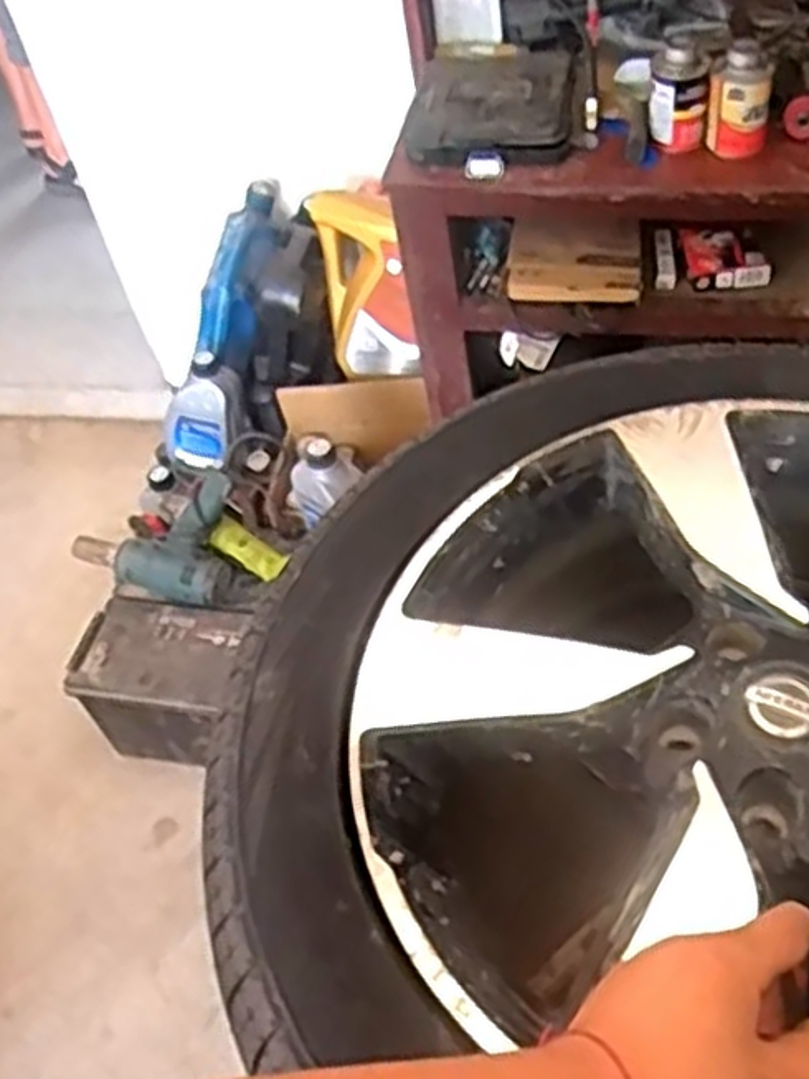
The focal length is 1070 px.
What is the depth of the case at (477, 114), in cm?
126.9
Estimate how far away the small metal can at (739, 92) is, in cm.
117.7
